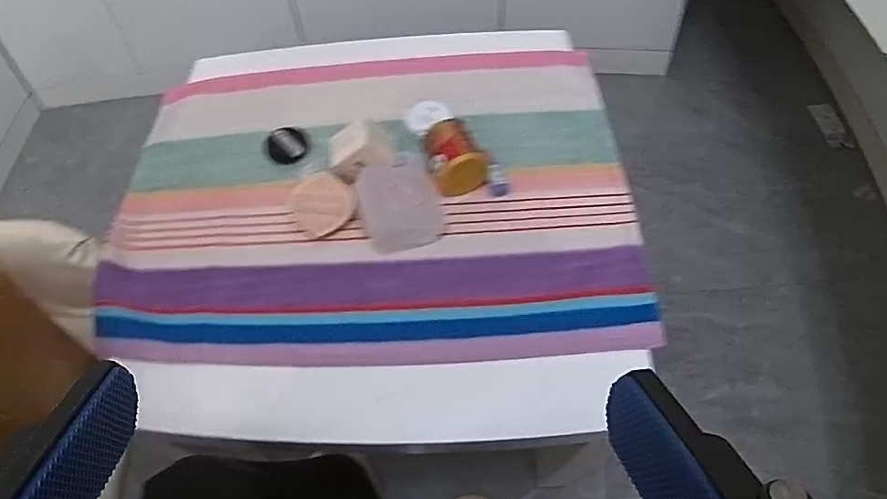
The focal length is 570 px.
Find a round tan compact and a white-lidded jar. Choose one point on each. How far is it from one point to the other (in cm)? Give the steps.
Round tan compact: pixel (325, 207), depth ~ 59.9 cm
White-lidded jar: pixel (426, 115), depth ~ 65.7 cm
Gap in the image plane ~ 15.6 cm
Depth gap = 65.7 - 59.9 = 5.8 cm
Total distance = sqrt(gap in the image plane**2 + depth gap**2) = sqrt(15.6**2 + 5.8**2) = 16.6 cm
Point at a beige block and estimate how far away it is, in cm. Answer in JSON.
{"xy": [359, 149], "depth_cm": 58.3}
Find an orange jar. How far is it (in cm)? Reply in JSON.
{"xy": [455, 161], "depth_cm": 57.1}
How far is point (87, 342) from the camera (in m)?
0.58
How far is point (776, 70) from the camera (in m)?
1.24
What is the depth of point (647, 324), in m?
0.49
